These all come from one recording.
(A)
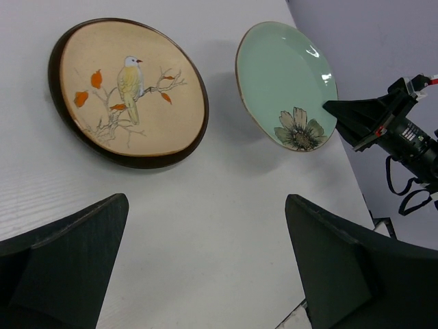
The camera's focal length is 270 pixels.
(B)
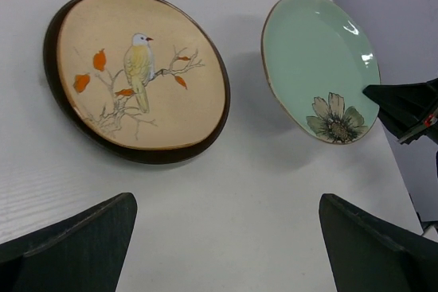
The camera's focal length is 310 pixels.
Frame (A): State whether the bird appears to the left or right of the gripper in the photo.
left

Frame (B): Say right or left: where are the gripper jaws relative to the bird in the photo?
right

